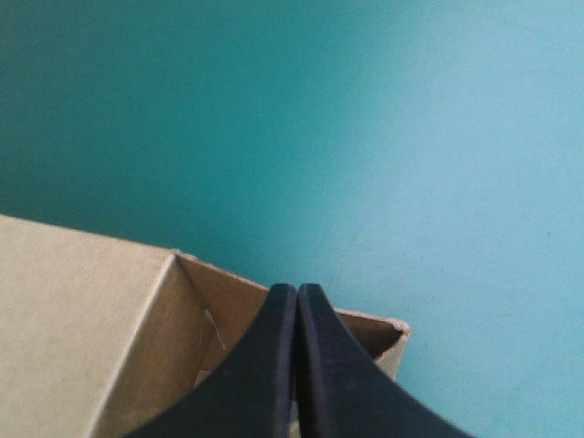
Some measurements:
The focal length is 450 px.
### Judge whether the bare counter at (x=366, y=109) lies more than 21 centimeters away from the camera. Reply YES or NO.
YES.

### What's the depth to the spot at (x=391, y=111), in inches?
15 inches.

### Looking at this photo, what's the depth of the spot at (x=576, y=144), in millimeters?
Close to 343 millimeters.

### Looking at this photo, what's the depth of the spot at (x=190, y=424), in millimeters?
Roughly 61 millimeters.

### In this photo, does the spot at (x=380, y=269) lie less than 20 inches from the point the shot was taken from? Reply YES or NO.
YES.

